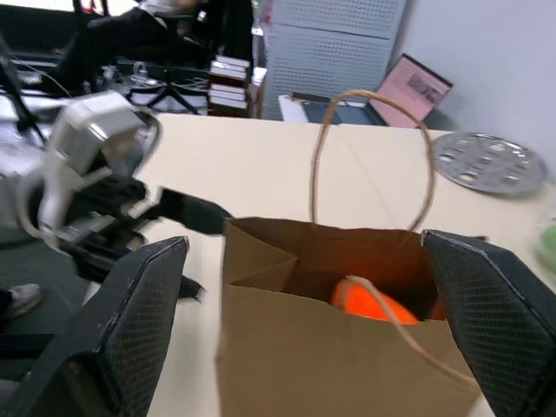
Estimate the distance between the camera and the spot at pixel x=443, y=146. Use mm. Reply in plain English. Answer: 714 millimetres, roughly.
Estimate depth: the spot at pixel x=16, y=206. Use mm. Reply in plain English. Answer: The spot at pixel x=16, y=206 sits about 240 millimetres away.
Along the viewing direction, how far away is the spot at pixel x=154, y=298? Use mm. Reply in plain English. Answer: That's 76 millimetres.
